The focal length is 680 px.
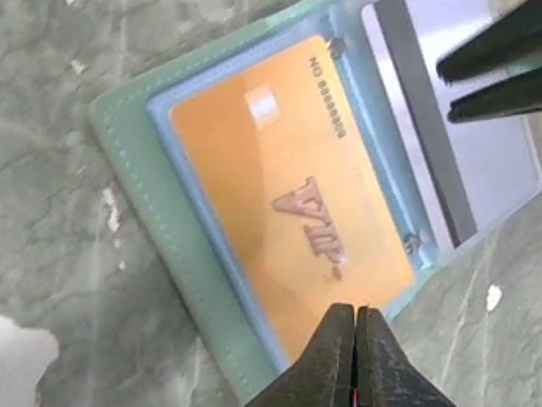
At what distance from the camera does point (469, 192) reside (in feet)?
0.756

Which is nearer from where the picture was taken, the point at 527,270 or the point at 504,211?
the point at 504,211

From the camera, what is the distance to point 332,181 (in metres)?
0.201

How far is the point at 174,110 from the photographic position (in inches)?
6.93

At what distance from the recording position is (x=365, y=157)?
0.686 feet

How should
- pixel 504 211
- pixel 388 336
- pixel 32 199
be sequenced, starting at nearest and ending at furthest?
pixel 388 336, pixel 32 199, pixel 504 211

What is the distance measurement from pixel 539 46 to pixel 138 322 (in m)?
0.119

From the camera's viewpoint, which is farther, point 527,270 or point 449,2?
point 527,270

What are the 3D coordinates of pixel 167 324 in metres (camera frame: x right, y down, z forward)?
(-0.027, 0.032, 0.184)

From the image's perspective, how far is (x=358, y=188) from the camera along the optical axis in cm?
20.7

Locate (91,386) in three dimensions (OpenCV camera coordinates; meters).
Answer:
(-0.044, 0.045, 0.173)

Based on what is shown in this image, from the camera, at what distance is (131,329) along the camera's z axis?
0.178 m

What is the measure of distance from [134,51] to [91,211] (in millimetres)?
42

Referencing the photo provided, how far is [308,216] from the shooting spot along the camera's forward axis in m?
0.197

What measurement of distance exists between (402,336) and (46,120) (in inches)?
5.32

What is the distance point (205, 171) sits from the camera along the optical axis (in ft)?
0.591

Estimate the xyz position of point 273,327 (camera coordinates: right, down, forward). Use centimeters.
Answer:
(0.1, 3.5, 19.3)

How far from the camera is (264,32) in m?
0.199

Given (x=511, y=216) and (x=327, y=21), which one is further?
(x=511, y=216)

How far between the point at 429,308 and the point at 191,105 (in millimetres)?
118

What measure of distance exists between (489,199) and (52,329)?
0.149 m

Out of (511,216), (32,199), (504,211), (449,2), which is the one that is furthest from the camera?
(511,216)

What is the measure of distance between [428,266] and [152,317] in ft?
0.331
